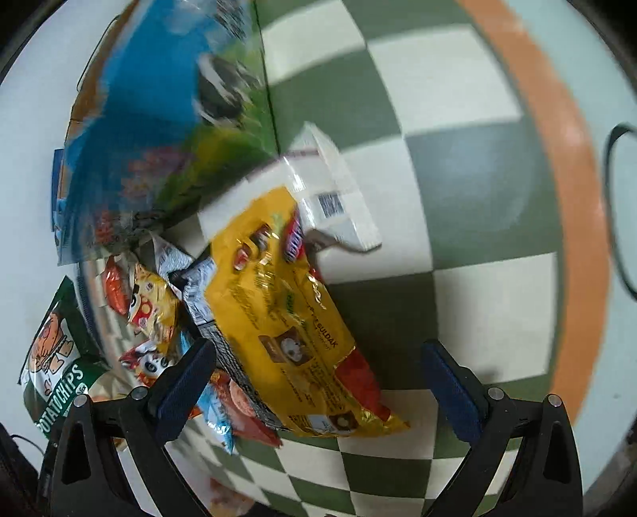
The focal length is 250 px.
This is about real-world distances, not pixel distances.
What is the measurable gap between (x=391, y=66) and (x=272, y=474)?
16.07 inches

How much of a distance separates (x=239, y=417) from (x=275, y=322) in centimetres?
16.3

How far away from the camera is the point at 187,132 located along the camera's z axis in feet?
0.289

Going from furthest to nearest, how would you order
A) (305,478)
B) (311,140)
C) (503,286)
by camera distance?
1. (305,478)
2. (311,140)
3. (503,286)

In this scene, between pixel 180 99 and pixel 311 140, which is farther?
pixel 311 140

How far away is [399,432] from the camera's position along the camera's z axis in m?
0.140

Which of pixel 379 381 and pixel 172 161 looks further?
pixel 379 381

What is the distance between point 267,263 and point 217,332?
6.6 cm

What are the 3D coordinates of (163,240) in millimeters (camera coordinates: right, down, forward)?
(-158, -31, 218)

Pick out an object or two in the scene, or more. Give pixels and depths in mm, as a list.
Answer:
- white wrapped pack [339,191]: 131 mm

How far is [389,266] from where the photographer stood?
127mm

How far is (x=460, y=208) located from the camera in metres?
0.105

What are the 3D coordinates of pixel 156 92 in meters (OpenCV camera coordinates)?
(-0.068, -0.075, 0.066)

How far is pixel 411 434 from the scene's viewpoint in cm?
13.6

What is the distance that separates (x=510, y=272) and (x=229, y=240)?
0.151 metres

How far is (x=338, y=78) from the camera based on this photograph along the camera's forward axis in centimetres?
11.8

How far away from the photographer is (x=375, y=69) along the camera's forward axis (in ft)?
0.350

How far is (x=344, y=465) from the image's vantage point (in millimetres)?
169
